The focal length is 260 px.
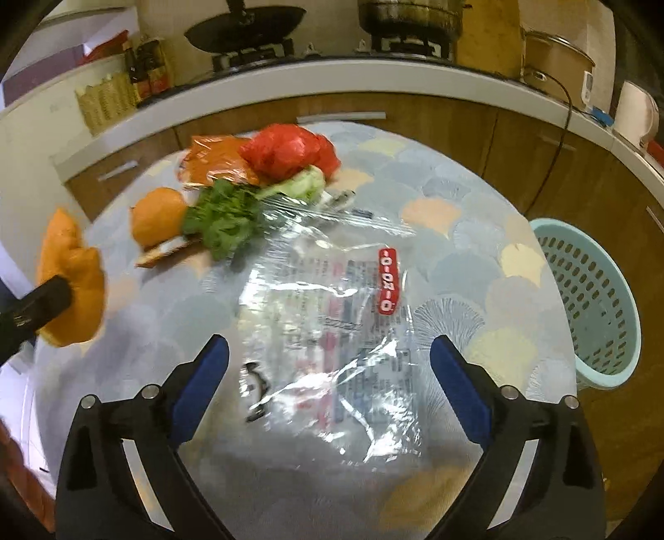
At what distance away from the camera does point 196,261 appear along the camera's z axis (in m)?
0.19

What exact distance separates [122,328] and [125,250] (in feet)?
0.34

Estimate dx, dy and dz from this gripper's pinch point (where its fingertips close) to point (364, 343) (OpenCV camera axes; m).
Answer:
(0.018, 0.006, 0.014)

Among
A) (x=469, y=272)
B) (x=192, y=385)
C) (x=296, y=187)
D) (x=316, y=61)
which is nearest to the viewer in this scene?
(x=192, y=385)

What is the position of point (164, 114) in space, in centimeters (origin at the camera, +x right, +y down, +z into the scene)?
(-28.8, -26.7, 30.8)

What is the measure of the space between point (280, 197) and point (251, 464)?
0.559 feet

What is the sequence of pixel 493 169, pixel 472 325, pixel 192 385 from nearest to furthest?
pixel 192 385
pixel 472 325
pixel 493 169

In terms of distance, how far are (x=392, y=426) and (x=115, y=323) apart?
223 millimetres

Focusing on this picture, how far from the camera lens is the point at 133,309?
165mm

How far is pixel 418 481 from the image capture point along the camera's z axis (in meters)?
0.09

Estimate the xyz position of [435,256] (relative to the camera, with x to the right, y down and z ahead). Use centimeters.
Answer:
(7.6, -1.0, 17.7)

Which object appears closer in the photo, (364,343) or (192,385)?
(192,385)

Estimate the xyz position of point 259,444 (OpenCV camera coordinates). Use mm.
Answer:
(-39, 93, 110)

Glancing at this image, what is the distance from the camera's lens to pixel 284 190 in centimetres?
18.6

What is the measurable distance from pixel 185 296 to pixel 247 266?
0.179ft

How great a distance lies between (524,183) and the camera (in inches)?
17.68

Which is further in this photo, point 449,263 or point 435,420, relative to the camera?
point 449,263

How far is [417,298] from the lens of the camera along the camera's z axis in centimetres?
15.8

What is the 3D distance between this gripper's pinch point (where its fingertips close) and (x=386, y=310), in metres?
0.03

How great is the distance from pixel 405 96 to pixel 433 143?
0.348 ft

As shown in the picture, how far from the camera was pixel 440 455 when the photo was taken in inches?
3.86

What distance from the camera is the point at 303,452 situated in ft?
0.35

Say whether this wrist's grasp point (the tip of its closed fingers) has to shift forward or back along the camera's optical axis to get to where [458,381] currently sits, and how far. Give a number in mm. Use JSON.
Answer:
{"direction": "back", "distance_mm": 48}

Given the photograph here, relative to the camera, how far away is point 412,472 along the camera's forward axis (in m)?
0.10

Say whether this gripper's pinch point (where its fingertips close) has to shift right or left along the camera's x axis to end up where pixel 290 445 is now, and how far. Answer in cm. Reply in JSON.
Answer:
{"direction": "left", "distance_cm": 2.3}

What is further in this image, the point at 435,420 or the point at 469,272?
the point at 469,272

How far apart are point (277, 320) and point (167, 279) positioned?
4.27 inches
